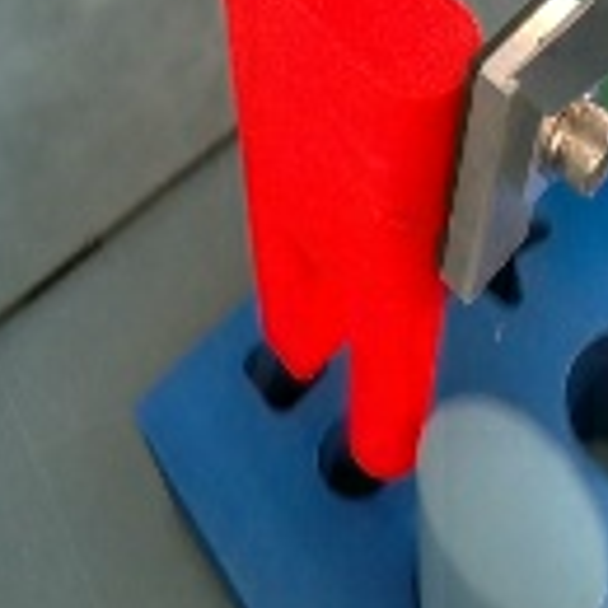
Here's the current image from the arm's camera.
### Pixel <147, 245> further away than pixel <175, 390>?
yes

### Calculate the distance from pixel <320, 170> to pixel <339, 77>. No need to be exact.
19 mm

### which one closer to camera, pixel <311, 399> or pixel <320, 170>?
pixel <320, 170>

